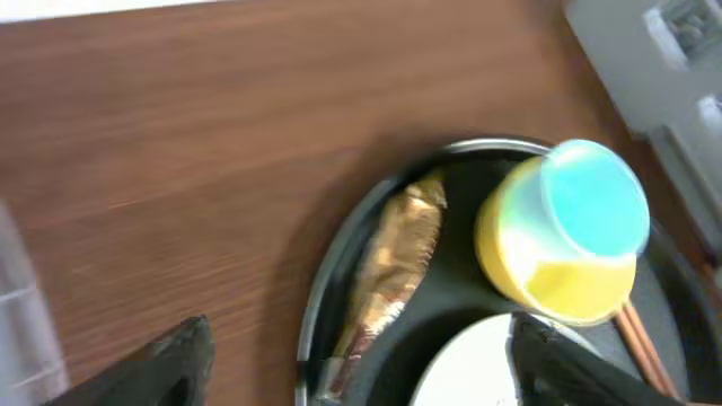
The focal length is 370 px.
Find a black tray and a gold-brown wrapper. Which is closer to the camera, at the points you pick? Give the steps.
Black tray: pixel (457, 299), depth ~ 27.8 cm
Gold-brown wrapper: pixel (392, 274), depth ~ 24.4 cm
Compare the depths: 24.4 < 27.8
Closer: gold-brown wrapper
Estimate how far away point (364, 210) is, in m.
0.260
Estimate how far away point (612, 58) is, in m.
0.386
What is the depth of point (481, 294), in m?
0.285
